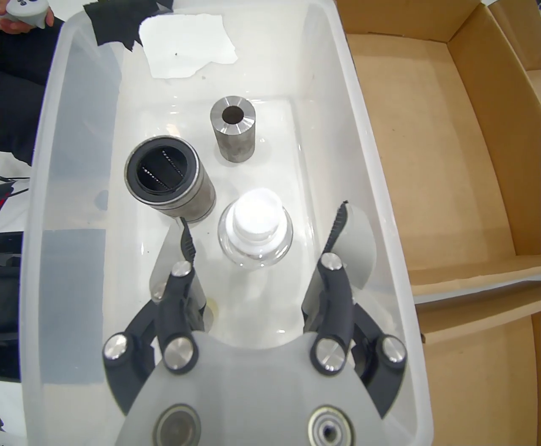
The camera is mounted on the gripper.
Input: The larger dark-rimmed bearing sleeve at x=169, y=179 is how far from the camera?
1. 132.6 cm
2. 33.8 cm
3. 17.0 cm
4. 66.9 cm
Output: 3
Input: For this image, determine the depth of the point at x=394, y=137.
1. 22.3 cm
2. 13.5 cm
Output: 1
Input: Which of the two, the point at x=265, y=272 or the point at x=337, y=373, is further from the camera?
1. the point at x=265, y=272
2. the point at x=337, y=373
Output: 1
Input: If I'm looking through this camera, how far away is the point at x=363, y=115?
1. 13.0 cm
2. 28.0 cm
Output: 1
